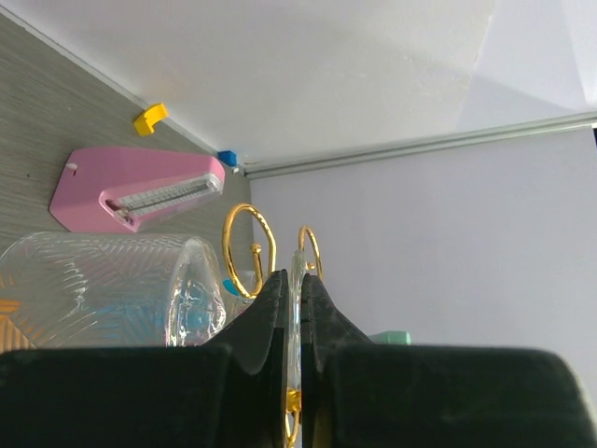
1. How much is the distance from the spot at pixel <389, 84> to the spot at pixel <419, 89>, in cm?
7.2 cm
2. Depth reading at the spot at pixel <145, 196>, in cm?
49.4 cm
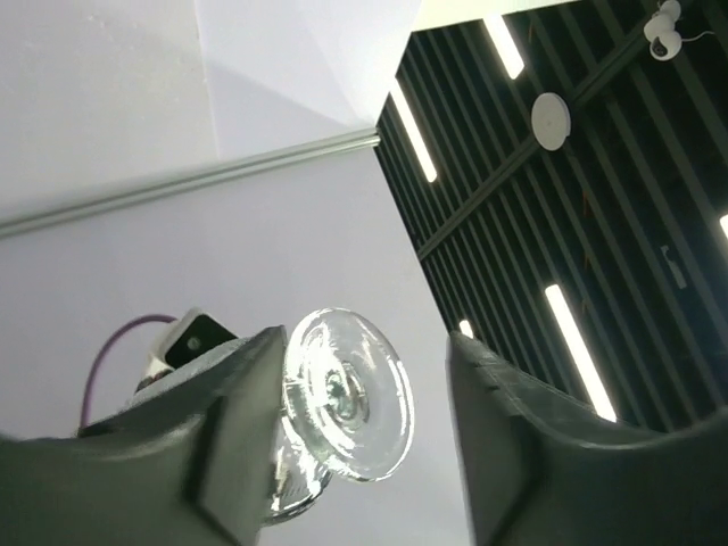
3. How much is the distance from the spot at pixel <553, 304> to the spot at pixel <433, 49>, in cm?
158.2 cm
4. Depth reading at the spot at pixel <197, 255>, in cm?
101.0 cm
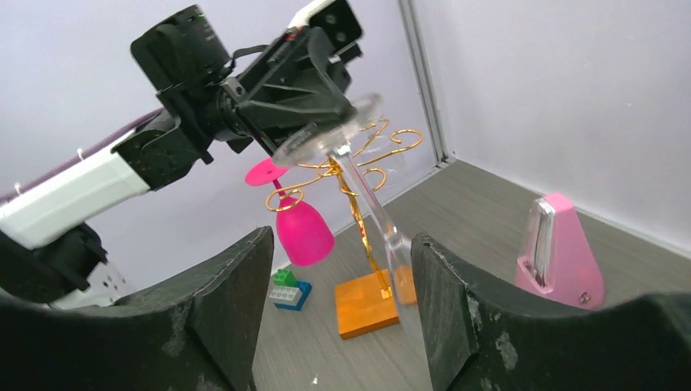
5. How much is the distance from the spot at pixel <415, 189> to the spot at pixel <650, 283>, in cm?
52.1 cm
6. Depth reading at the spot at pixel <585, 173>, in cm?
67.1 cm
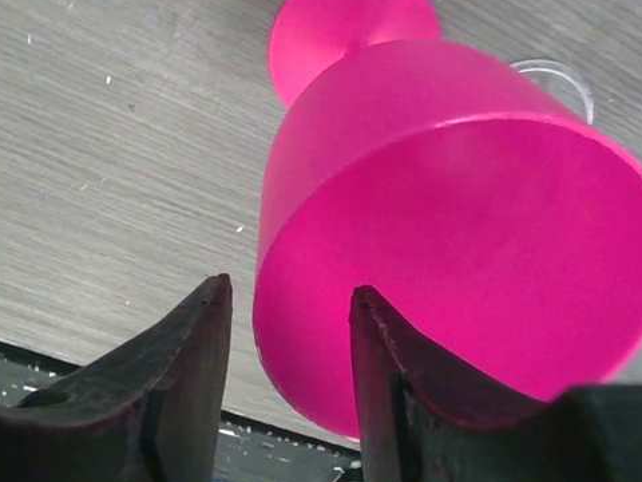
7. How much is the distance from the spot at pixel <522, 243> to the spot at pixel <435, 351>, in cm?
7.6 cm
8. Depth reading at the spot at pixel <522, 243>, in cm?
15.8 cm
